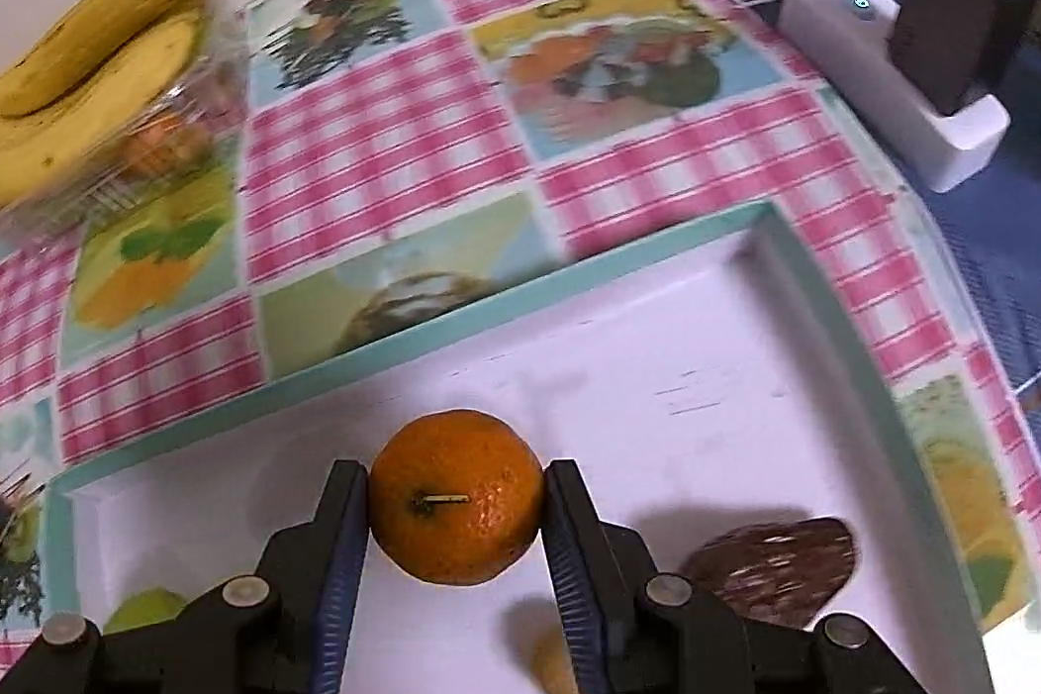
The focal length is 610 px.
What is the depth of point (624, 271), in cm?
18.2
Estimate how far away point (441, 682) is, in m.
0.163
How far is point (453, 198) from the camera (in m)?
0.231
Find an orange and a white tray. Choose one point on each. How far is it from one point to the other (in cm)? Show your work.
Orange: pixel (453, 488), depth ≈ 10.6 cm
White tray: pixel (696, 362), depth ≈ 18.4 cm
Difference across the image ≈ 8.0 cm
Depth difference = 18.4 - 10.6 = 7.8 cm
Total distance = sqrt(difference across the image^2 + depth difference^2) = sqrt(8.0^2 + 7.8^2) = 11.2 cm
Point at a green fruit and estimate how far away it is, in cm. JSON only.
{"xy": [156, 604], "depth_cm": 16.9}
